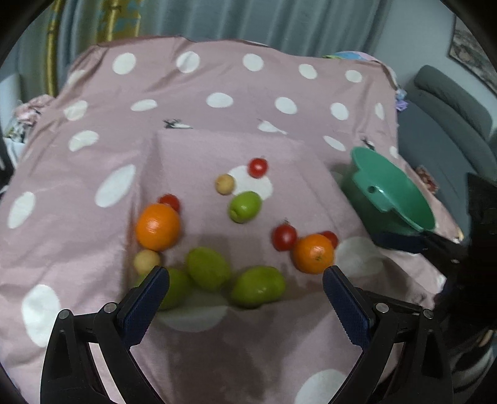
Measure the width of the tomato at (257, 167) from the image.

Around 31 mm

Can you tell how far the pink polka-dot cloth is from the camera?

Around 347 mm

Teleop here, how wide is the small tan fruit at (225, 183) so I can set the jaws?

Around 25 mm

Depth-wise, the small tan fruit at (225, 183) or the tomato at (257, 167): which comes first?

The small tan fruit

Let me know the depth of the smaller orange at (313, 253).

Around 181 mm

